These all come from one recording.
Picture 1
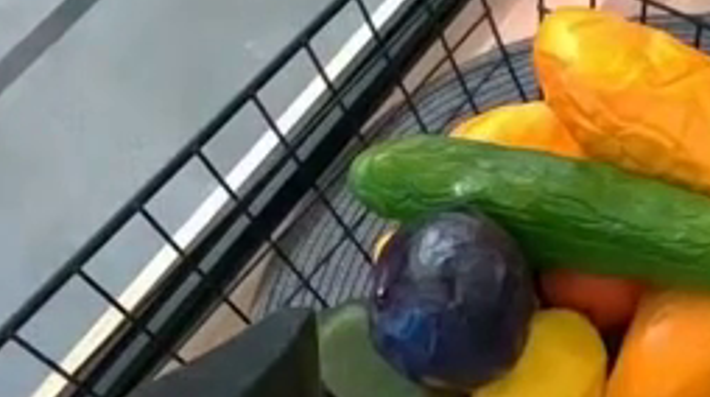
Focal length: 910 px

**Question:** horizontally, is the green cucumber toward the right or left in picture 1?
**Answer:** right

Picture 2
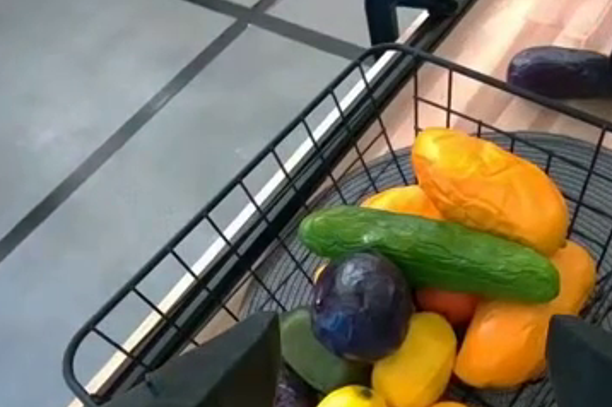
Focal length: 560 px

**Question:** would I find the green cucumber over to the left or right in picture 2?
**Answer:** right

